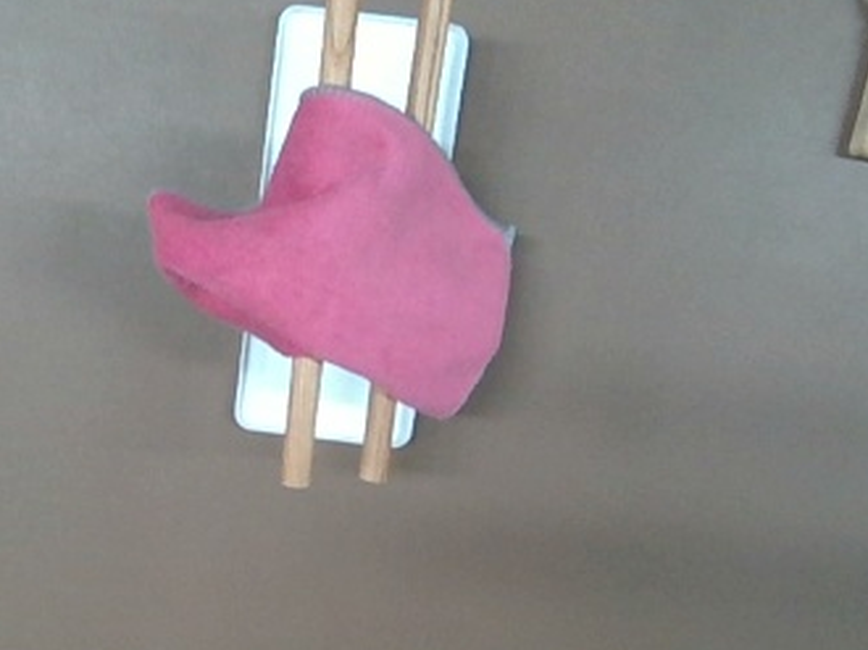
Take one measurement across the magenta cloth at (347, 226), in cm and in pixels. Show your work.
Physical span ≈ 11.9 cm
Opposite edges: (284, 350), (405, 116)
Apparent span = √((405 − 284)² + (350 − 116)²) = 263 px
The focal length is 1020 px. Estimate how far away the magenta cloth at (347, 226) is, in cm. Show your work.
Depth = focal length × physical span ÷ apparent span = 1020 × 11.9 ÷ 263 = 46.2 cm
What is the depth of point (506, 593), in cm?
64.0
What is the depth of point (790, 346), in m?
0.60
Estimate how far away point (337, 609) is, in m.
0.65
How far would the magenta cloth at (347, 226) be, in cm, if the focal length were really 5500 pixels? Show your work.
Depth = focal length × physical span ÷ apparent span = 5500 × 11.9 ÷ 263 = 248.9 cm
